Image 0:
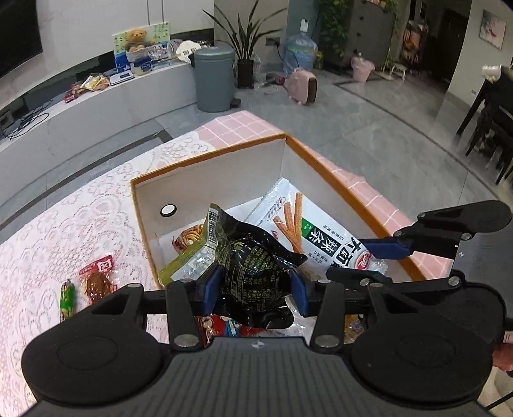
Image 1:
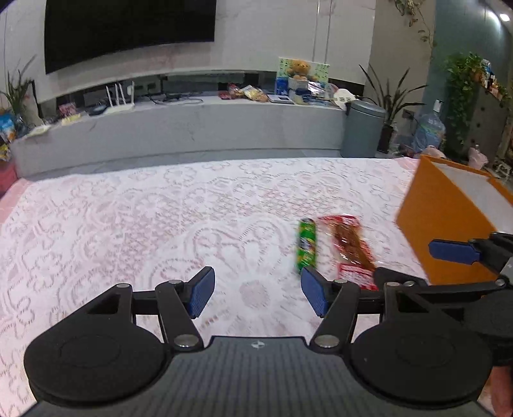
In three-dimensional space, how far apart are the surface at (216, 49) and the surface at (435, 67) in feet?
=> approximately 6.4 ft
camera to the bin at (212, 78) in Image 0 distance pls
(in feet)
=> approximately 3.9 ft
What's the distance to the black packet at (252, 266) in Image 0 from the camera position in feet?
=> approximately 0.4 ft
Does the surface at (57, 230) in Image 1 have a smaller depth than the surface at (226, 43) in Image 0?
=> yes
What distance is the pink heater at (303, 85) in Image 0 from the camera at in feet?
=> approximately 4.5 ft
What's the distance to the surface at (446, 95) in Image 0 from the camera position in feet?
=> approximately 7.7 ft
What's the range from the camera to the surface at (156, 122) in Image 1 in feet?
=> approximately 4.0 ft
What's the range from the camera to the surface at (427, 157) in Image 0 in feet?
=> approximately 4.1 ft
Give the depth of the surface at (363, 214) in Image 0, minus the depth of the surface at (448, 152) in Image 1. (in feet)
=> -5.3 ft
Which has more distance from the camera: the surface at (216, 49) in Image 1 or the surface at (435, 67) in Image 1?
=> the surface at (435, 67) in Image 1
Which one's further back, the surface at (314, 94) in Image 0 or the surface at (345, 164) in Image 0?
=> the surface at (314, 94) in Image 0
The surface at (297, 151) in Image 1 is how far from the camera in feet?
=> approximately 4.9 ft
